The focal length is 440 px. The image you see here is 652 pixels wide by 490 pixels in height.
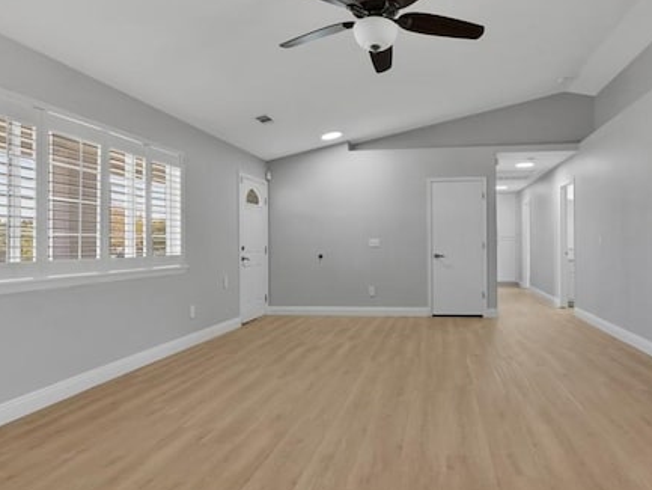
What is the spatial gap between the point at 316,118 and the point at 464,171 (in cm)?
247

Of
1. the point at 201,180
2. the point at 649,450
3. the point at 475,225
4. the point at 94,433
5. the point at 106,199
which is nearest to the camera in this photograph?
the point at 649,450

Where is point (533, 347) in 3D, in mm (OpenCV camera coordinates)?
(2199, 1074, 4499)

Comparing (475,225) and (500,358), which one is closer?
(500,358)

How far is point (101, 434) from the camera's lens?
105 inches

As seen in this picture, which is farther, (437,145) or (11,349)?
(437,145)

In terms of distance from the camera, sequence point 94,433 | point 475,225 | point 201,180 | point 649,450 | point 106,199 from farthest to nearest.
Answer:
point 475,225 → point 201,180 → point 106,199 → point 94,433 → point 649,450

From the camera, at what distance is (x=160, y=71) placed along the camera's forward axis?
347cm

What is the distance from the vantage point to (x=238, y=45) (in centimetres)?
324

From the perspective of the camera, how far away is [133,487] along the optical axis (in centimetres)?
209

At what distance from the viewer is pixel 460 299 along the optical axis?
20.8ft

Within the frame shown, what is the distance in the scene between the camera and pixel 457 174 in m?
6.33

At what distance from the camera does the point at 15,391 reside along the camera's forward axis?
2.92 meters

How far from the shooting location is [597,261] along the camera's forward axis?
539cm

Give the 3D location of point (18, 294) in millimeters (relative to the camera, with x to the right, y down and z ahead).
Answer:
(-1922, 306, 2931)

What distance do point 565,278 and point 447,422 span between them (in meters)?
5.50

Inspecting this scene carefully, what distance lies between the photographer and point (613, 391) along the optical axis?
3.12 meters

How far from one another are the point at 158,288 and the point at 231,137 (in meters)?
2.11

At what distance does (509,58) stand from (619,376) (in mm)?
3158

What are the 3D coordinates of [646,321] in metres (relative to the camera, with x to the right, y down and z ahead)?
(3.18, 0.76, 4.13)

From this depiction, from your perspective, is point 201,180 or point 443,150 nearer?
point 201,180

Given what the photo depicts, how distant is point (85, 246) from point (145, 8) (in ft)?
5.87

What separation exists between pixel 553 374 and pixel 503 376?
16.7 inches
